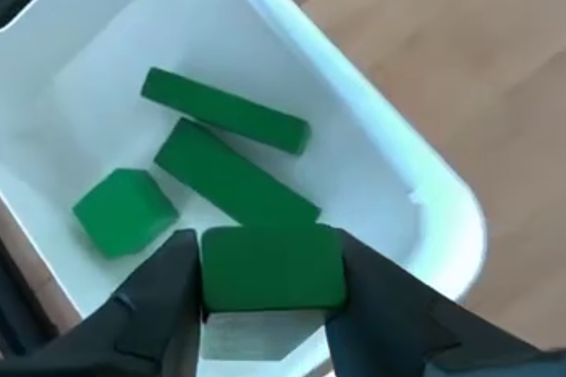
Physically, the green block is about 24 mm in length.
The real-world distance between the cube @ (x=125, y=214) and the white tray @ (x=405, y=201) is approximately 122 mm.
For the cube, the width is 38 mm.
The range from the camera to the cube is 228 mm.
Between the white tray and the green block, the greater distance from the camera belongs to the white tray.
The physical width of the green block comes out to 14 mm.
